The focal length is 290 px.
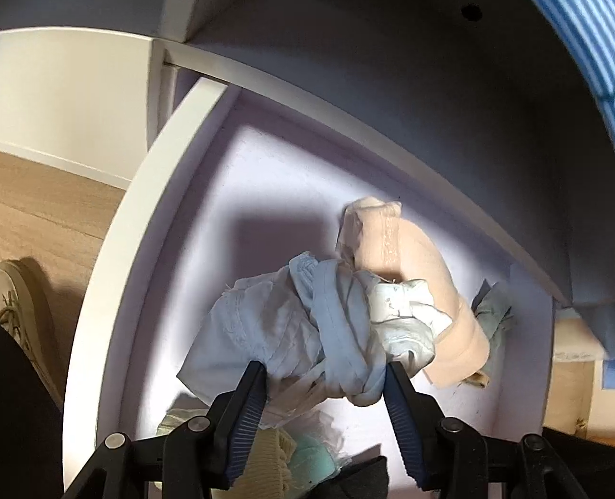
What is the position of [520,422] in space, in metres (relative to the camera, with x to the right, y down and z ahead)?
(0.271, 0.211, 0.249)

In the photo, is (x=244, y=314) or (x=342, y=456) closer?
(x=244, y=314)

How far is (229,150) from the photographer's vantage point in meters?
0.223

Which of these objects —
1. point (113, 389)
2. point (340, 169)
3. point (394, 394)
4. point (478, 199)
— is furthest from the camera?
point (340, 169)

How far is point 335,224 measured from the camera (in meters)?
0.246

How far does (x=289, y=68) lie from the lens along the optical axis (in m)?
0.129

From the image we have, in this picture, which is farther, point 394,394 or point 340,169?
point 340,169

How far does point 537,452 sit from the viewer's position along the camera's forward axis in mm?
44

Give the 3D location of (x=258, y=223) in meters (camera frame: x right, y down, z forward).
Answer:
(-0.037, -0.020, 0.219)

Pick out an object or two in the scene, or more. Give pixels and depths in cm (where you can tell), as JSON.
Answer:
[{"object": "wooden floor", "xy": [21, 205]}, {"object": "open white drawer", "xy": [107, 263], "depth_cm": 11.0}, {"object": "peach cloth", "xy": [433, 265]}]

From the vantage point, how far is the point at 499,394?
298mm

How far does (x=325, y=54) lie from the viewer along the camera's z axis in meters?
0.145

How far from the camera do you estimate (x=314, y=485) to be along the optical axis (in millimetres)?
157

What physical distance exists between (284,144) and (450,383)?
0.844 ft

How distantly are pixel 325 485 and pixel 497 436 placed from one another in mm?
272

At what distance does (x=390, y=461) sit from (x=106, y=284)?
259 mm

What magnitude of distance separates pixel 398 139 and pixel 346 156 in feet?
0.390

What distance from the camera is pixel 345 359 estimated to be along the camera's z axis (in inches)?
3.75
